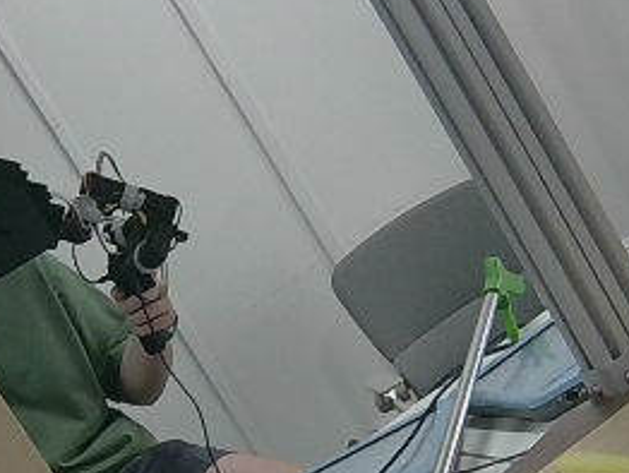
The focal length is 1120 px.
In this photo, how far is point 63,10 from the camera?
8.725 feet

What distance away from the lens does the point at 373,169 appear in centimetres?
285.5

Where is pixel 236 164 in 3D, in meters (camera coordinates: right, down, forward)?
(-0.190, -0.173, 2.745)

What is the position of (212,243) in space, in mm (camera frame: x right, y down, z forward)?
(-246, 18, 2703)

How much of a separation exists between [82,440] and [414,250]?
1.025 metres

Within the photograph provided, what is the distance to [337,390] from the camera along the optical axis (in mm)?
2754

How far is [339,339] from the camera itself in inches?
109.10

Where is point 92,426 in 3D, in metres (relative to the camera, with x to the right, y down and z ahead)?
(-0.339, 0.288, 1.674)

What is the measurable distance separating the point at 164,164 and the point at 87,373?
106.5cm

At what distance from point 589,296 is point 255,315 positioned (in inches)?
78.01

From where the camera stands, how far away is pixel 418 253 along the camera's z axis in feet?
8.082

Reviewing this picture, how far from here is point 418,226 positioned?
246.5 cm

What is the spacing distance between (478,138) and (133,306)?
2.731 ft

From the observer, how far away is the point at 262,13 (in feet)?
9.228

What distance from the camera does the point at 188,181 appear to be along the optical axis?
2.703 metres

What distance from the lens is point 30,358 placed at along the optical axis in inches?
65.27

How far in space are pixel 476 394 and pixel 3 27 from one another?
1.750 meters
